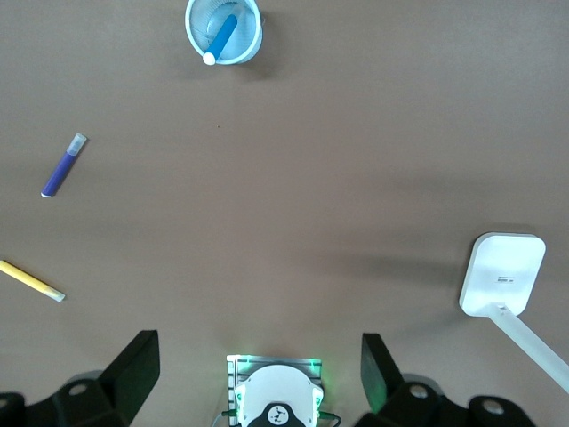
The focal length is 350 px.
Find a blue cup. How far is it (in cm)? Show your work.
Pixel: (253, 44)
Edge pixels: (186, 32), (262, 32)
Size in pixels = 262 - 186 = 76 px
Physical size ~ 9.4 cm
Distance = focal length * physical size / size in pixels = 350 * 9.4 / 76 = 43.3 cm
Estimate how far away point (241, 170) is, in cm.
57.2
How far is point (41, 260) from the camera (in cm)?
64.0
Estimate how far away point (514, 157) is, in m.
0.556
